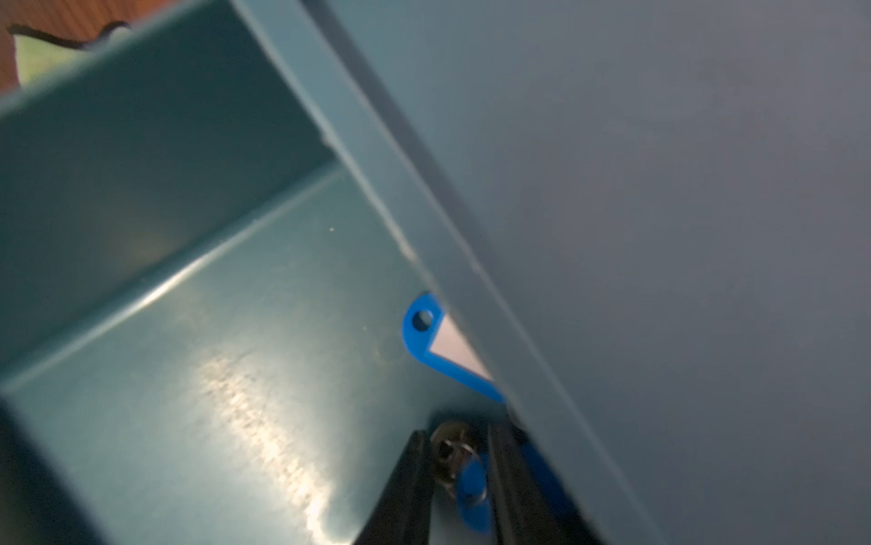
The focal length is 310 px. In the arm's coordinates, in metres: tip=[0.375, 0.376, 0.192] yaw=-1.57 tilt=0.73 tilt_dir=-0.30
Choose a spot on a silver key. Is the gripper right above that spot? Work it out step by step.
Silver key: pixel (450, 453)
Where the gripper would land: (445, 447)
Offset right in the image: about 0.002 m
Offset up in the image: about -0.002 m
Image right, in the arm's axes = (cos(yaw), sin(yaw)) = (cos(-1.57), sin(-1.57)) = (0.001, -1.000)
Image up, in the arm's axes = (-sin(yaw), cos(yaw)) = (1.000, 0.001)
Move = offset right * image right + offset up * image up = 0.002 * (0.001, -1.000) + (-0.002) * (1.000, 0.001) = (-0.002, -0.002) m
New position = tip + move = (0.375, 0.376) + (-0.002, -0.002) = (0.373, 0.374) m
Distance to move = sqrt((-0.002)^2 + (-0.002)^2) = 0.003 m
Lined up (within 0.02 m)? 0.003 < 0.02, so yes
